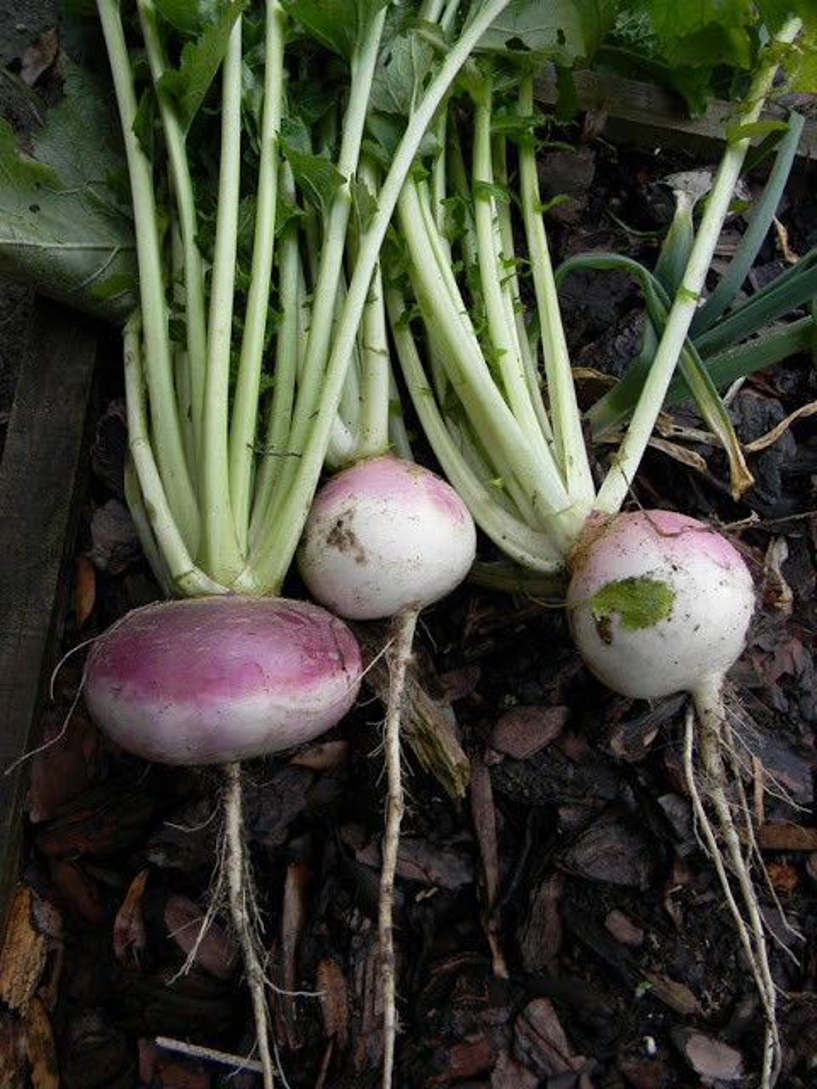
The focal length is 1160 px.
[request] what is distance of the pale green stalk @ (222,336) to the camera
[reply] 43.8 centimetres
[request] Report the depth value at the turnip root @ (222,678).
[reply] 39.0 centimetres
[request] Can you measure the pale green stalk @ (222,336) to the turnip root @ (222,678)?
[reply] 13.3 centimetres
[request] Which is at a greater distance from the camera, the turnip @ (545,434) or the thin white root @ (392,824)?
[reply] the turnip
